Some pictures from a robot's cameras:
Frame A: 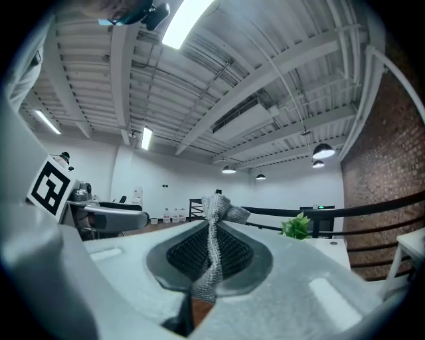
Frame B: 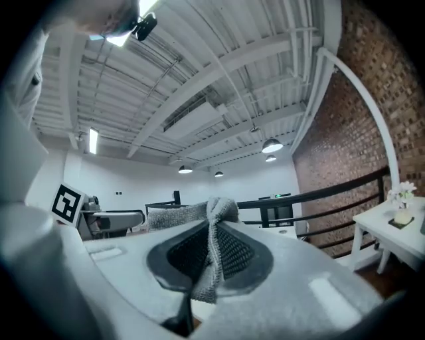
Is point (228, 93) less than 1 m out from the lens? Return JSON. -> {"answer": false}
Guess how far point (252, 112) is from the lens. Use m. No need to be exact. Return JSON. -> {"answer_m": 2.4}
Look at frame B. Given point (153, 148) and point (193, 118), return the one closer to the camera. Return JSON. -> {"answer": "point (193, 118)"}
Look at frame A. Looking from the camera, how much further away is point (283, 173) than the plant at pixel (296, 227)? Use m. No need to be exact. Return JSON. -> {"answer_m": 5.0}
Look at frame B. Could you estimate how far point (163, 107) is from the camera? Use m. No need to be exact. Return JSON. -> {"answer_m": 1.7}
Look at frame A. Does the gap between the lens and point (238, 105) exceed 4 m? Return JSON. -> {"answer": false}
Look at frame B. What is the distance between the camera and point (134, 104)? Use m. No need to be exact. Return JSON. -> {"answer_m": 1.6}
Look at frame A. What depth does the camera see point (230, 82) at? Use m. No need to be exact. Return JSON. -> {"answer_m": 1.5}
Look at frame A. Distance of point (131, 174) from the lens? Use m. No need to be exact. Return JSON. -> {"answer_m": 3.1}
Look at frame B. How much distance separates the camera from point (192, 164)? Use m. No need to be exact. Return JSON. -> {"answer_m": 6.2}
